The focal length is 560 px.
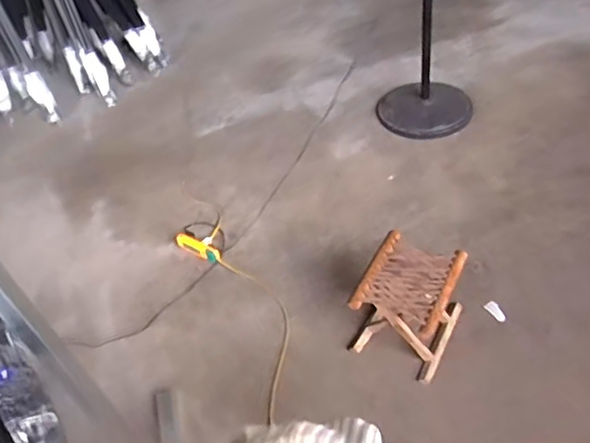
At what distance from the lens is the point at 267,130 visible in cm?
251.7

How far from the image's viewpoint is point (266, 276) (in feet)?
6.501

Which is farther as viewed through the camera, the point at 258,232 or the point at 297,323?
the point at 258,232

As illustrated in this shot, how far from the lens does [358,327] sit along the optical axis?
5.740 ft

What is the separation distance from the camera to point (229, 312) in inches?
74.21

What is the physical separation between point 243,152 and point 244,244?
660mm

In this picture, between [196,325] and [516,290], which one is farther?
[196,325]

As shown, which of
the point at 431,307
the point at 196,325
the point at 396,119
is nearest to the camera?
the point at 431,307

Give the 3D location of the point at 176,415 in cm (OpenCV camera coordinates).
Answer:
(-33.9, 55.7, 160.2)

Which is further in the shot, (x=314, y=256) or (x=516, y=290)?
(x=314, y=256)

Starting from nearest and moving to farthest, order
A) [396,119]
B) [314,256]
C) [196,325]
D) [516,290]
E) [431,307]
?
[431,307], [516,290], [196,325], [314,256], [396,119]

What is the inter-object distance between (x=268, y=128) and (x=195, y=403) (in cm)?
131.4

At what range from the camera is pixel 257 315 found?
1.777 meters

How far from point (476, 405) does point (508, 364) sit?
150mm

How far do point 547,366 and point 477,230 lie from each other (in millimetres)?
551

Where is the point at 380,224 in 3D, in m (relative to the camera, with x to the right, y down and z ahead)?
(0.335, 0.012, 2.200)

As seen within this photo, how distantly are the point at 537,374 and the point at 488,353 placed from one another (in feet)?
0.449

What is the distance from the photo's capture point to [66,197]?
2.741 metres

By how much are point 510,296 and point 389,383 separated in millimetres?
455

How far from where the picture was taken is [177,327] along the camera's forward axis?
1940mm

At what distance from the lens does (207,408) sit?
1604mm

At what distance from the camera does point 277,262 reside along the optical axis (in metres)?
1.982

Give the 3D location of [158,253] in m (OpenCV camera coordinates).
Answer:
(-0.523, 0.122, 2.137)
